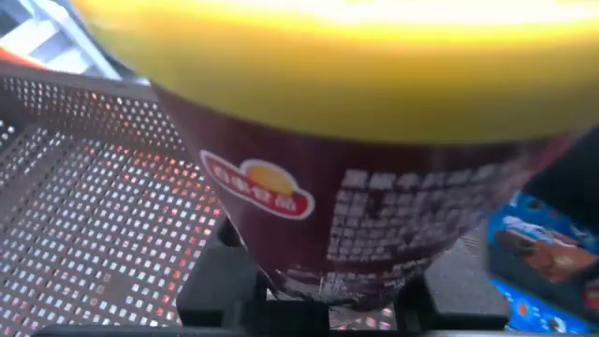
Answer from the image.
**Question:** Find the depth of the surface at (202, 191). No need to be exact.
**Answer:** 13 inches.

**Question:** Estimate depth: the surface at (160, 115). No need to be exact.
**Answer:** 12 inches.

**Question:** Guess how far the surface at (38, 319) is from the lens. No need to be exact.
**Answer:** 11 inches.

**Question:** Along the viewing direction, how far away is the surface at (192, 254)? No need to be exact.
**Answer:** 12 inches.

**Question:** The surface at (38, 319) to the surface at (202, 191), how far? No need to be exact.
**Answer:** 8 inches.

